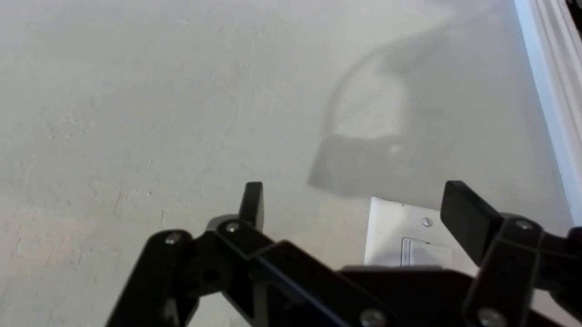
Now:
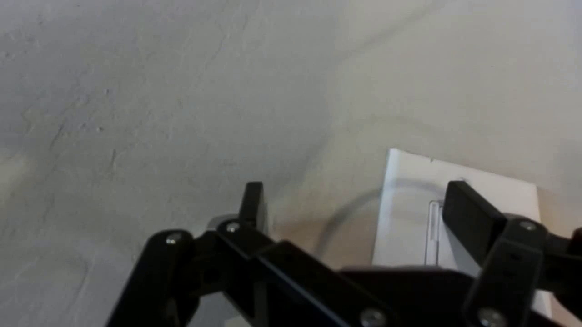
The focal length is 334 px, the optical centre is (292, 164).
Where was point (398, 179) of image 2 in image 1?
[377, 221]
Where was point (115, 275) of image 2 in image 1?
hidden
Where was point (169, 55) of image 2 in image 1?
[196, 128]
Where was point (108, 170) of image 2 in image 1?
[159, 226]
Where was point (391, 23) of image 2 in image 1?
[369, 90]
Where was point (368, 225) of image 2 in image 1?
[357, 259]
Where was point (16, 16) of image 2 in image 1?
[72, 101]
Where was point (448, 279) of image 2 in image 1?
on the gripper
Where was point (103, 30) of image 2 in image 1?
[142, 109]
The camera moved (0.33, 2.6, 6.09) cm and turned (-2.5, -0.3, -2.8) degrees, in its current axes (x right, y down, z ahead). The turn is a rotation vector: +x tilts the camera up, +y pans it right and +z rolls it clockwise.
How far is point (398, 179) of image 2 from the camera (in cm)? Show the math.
Match in image 1: (377, 221)
Lens distortion: small
Without the rotation = (377, 221) rotated by (2.5, 0.3, 2.8) degrees = (376, 210)
Disparity in y = 210 - 179 = 31 px
Pixels from centre = 210 - 164 = 46 px
Depth = (focal length · move down - pixels from centre · move ahead) / disparity = (334 · 2.6 - 46 · 6.09) / 31 = (868.4 - 280.14) / 31 = 588.26 / 31 = 19.0 cm
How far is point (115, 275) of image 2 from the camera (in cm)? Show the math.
Match in image 1: hidden, so can't triangulate
Estimated depth ≈ 15.2 cm
